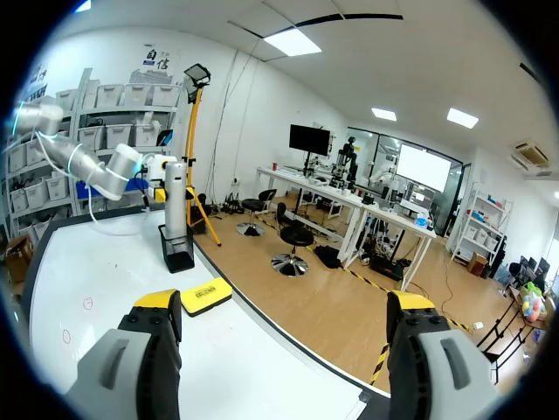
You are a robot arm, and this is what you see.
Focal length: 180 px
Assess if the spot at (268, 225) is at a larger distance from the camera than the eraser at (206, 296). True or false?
True.
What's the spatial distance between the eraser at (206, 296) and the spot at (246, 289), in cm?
118.2
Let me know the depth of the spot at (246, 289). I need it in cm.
139.6
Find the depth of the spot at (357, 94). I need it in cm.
306.1
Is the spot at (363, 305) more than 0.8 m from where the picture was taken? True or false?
True.
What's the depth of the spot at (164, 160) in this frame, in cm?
38.7
